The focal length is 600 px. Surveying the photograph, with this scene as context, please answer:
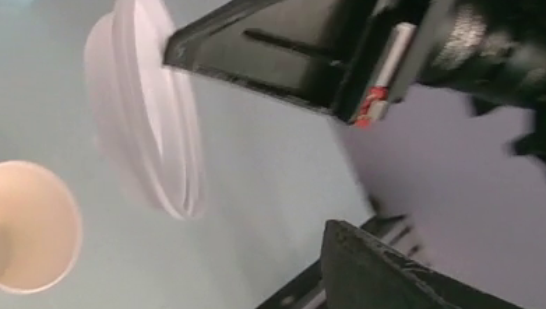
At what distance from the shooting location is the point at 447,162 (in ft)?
2.832

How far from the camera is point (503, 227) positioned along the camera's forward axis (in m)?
0.849

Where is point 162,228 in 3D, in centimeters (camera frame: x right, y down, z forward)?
(-10.8, 7.2, 57.4)

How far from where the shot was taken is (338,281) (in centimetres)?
14.0

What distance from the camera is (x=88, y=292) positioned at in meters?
0.492

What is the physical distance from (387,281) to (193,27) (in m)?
0.173

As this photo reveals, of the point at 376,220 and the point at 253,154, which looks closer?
the point at 253,154

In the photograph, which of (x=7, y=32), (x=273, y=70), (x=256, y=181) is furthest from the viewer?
(x=256, y=181)

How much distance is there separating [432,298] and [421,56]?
19.2 centimetres

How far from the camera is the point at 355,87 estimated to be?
0.278 metres

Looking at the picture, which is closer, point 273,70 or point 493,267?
point 273,70

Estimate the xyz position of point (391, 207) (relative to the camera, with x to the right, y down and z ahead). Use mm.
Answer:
(167, 78, 925)

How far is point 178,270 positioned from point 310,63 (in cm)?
34.7

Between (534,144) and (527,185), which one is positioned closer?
(534,144)

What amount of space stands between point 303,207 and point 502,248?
0.287 m

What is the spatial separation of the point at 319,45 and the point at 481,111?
12.9 centimetres

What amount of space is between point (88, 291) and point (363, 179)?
53.4cm

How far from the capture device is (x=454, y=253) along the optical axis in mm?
898

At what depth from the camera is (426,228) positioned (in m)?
0.908

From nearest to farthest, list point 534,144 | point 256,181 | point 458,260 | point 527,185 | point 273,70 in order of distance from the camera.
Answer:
point 273,70
point 534,144
point 256,181
point 527,185
point 458,260

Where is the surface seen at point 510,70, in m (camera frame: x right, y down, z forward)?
(0.111, -0.040, 0.314)

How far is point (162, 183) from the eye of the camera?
0.214 m

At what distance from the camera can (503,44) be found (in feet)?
0.999
